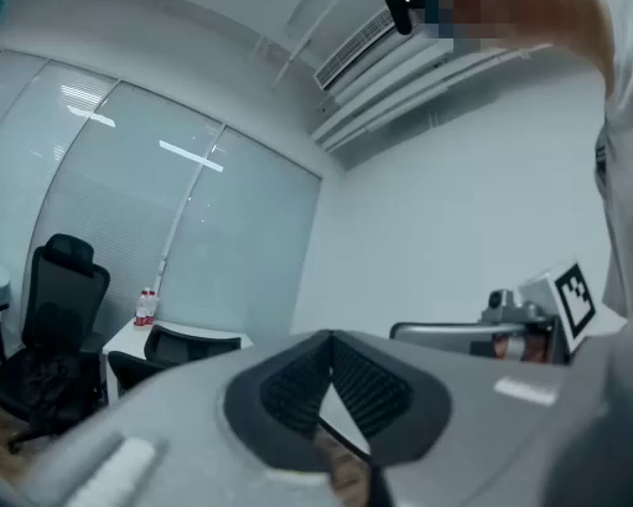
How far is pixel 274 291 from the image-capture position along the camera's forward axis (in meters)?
1.588

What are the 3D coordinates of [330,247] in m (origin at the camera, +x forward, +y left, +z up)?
(1.955, -0.144, 0.064)

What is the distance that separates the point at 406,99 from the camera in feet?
3.859

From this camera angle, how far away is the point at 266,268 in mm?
1558

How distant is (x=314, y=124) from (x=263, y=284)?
183.5cm

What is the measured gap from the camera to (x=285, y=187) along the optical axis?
1.677 metres

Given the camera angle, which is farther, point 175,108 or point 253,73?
point 253,73

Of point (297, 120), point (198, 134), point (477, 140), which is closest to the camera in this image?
point (477, 140)

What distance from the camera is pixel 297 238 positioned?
1.739 metres

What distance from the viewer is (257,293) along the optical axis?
4.914 feet

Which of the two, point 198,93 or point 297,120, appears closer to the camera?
point 198,93

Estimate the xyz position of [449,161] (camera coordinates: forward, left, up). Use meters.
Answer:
(1.113, -0.981, 0.666)

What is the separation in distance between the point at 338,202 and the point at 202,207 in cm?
138.5

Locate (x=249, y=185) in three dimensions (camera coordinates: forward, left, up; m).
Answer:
(1.483, 0.573, 0.578)

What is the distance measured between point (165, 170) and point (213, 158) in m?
0.392

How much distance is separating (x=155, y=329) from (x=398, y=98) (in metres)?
2.044

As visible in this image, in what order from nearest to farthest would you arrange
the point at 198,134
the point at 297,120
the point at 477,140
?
the point at 477,140
the point at 198,134
the point at 297,120

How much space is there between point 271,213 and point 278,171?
42.0cm

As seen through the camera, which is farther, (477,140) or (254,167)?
(254,167)

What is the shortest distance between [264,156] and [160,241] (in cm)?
112.1

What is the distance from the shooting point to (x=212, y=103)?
124.2 centimetres

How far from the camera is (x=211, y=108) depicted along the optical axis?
4.081 ft

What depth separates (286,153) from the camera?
5.456ft
